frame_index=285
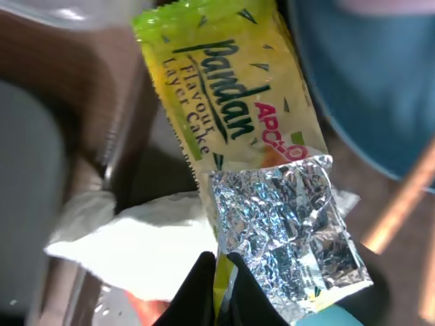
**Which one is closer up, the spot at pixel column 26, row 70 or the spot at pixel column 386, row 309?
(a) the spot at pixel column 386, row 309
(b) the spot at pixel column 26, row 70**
(b)

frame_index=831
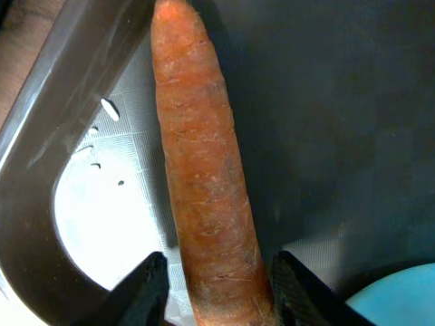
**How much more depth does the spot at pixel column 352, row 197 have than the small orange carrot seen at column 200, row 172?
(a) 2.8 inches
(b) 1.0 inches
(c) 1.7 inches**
(b)

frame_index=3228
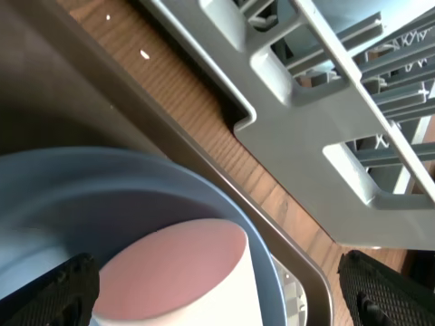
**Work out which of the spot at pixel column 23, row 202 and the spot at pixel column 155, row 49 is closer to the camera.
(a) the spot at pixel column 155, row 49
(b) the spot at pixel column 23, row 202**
(b)

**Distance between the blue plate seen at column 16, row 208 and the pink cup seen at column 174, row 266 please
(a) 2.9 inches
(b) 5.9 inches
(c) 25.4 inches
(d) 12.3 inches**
(a)

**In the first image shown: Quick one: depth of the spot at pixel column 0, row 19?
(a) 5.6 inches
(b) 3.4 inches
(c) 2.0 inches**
(a)

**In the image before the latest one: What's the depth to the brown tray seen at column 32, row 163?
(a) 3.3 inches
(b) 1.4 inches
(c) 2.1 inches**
(a)

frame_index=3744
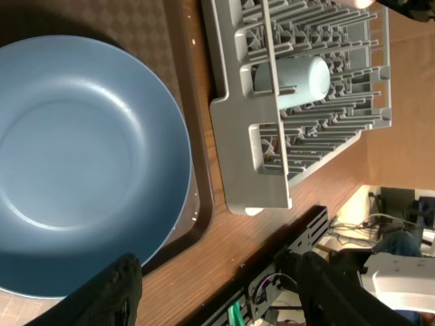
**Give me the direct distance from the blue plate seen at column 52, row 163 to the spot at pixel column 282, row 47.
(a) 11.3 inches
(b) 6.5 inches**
(a)

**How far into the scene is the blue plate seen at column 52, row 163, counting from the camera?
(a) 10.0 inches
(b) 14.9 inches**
(a)

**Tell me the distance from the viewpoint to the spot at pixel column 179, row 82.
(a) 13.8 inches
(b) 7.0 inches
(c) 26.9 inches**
(a)

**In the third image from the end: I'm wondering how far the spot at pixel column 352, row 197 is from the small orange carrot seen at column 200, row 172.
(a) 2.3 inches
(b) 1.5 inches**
(a)

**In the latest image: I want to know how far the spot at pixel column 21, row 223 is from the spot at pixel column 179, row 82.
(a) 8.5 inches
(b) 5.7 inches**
(a)

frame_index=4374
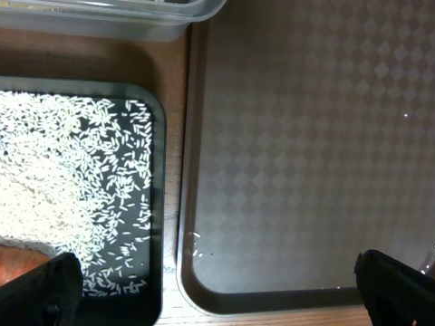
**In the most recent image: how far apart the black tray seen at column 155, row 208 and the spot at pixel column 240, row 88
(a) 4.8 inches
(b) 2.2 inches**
(a)

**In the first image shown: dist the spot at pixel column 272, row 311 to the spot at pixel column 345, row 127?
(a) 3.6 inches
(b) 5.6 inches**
(a)

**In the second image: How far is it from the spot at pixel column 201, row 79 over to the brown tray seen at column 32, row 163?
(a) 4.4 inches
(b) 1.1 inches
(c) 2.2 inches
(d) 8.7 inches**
(c)

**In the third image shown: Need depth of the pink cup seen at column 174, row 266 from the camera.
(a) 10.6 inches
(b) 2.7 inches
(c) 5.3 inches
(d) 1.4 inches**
(c)

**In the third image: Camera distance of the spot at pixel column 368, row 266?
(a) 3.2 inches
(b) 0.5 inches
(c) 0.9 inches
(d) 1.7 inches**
(a)

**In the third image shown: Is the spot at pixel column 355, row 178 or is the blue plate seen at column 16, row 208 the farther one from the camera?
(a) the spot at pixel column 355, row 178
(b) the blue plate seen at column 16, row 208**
(a)

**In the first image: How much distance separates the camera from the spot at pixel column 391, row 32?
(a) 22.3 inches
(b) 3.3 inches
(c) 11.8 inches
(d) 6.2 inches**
(d)

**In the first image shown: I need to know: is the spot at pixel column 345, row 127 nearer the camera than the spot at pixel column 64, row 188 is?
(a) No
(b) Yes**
(b)

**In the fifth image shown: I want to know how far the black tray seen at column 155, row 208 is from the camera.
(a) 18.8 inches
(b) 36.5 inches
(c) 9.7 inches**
(c)

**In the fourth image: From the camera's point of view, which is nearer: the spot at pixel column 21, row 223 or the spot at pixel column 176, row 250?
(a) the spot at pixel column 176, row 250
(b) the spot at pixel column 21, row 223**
(b)

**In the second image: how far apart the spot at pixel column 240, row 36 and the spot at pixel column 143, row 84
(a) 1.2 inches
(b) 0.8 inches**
(a)

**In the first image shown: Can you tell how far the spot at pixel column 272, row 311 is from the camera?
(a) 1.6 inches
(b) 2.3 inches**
(b)

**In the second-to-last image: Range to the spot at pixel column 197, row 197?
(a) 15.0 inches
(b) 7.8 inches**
(a)

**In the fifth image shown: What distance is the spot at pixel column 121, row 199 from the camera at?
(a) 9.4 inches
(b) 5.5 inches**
(a)

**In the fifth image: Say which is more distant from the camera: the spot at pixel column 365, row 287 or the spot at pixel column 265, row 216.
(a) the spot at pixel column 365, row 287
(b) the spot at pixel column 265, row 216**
(b)

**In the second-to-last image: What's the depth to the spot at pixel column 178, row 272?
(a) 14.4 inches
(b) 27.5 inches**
(a)

